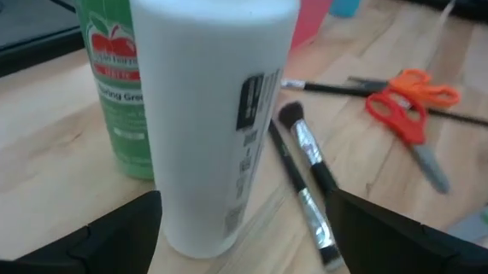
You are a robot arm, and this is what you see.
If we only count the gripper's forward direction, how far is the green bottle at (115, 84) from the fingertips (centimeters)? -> 4.6 centimetres
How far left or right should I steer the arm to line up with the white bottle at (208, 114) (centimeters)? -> left by 1.5 centimetres
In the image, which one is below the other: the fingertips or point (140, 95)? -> the fingertips
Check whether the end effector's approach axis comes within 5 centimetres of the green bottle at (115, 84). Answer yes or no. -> no
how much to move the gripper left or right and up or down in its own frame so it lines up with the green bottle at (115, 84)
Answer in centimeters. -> left by 6.5 centimetres; up by 3.9 centimetres
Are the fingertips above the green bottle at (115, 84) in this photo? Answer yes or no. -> no
